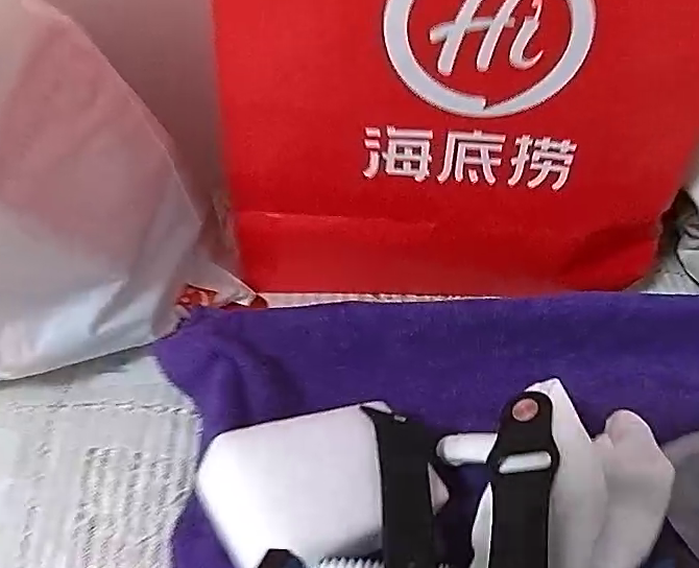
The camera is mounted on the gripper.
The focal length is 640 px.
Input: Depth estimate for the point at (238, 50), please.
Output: About 25.8 cm.
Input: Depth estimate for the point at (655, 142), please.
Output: About 27.3 cm.
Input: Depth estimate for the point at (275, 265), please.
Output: About 33.8 cm.
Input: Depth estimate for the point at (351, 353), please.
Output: About 28.5 cm.
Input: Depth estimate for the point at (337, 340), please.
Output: About 28.4 cm.
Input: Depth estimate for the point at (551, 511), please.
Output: About 20.1 cm.
